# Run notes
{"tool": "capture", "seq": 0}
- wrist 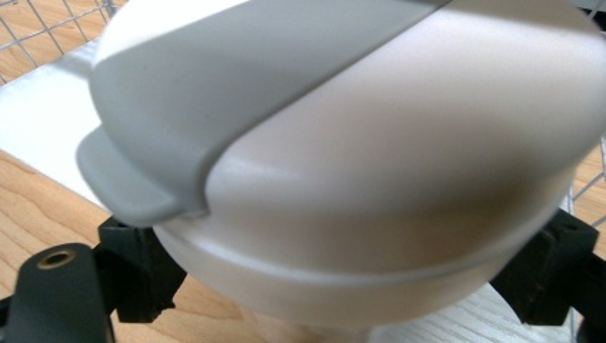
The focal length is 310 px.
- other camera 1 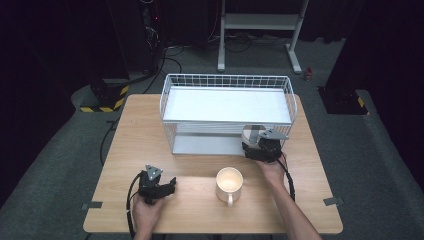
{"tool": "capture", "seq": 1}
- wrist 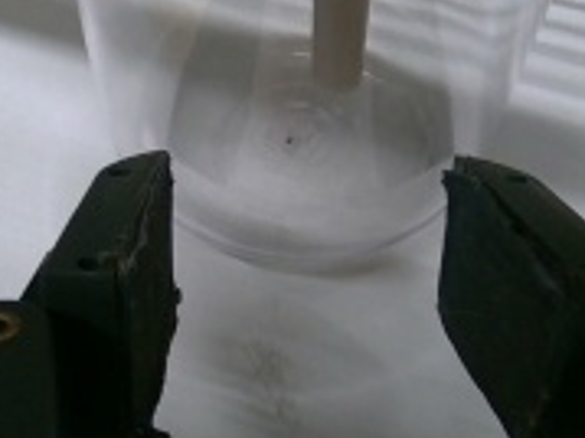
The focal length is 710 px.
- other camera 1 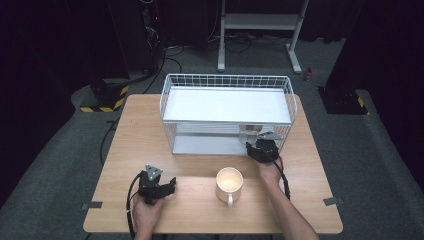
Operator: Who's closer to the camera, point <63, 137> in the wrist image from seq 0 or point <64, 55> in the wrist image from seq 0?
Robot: point <63, 137> in the wrist image from seq 0
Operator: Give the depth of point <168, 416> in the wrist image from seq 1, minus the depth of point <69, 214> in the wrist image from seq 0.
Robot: -6.8 centimetres
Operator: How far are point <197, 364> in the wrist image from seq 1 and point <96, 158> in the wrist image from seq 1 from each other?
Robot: 4.9 centimetres
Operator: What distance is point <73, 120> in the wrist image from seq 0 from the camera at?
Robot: 21.5 centimetres
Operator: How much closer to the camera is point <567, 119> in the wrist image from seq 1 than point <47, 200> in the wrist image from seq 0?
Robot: 3.9 centimetres
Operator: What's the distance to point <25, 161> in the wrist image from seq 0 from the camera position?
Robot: 19.3 centimetres
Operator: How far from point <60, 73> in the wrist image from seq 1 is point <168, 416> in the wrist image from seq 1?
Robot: 8.2 centimetres
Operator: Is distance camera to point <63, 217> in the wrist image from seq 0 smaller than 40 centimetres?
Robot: yes
